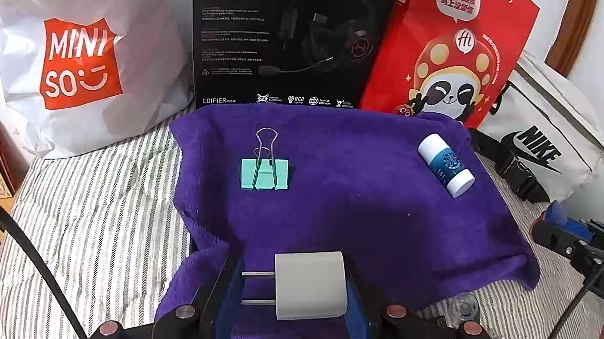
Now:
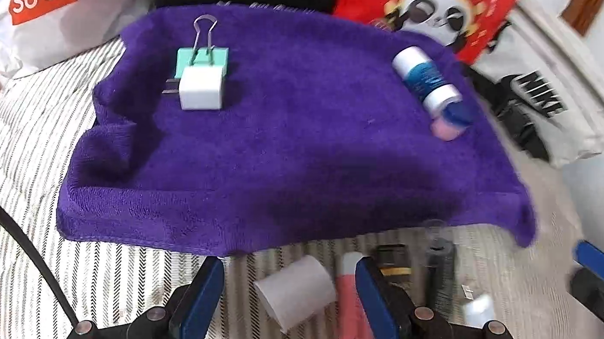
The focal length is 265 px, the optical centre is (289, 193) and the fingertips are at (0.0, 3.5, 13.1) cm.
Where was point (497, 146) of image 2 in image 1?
[505, 211]
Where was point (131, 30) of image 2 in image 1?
[183, 129]
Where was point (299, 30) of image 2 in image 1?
[341, 127]
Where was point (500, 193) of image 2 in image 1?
[508, 249]
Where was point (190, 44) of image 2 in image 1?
[254, 155]
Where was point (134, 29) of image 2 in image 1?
[188, 128]
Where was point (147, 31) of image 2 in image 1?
[203, 134]
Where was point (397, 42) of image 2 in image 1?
[420, 128]
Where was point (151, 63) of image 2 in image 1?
[216, 172]
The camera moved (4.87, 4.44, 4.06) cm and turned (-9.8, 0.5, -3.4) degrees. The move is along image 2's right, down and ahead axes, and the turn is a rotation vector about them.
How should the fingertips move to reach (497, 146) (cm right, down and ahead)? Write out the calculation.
Same point in image 1: (505, 211)
Lens distortion: too large to triangulate
Depth by eye ≈ 19.4 cm
Right of the camera ≈ 20.1 cm
Down from the camera ≈ -4.6 cm
Offset = (right, down, depth) - fingertips = (20.1, -4.6, 19.4) - (0.0, 3.5, 13.1) = (20.1, -8.1, 6.3) cm
Between the fingers? no
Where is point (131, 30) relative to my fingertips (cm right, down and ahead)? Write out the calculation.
Same point in image 1: (183, 129)
Lens distortion: too large to triangulate
Depth by eye ≈ 17.5 cm
Right of the camera ≈ -14.4 cm
Down from the camera ≈ -15.0 cm
Offset = (right, down, depth) - fingertips = (-14.4, -15.0, 17.5) - (0.0, 3.5, 13.1) = (-14.4, -18.5, 4.4) cm
Between the fingers? no
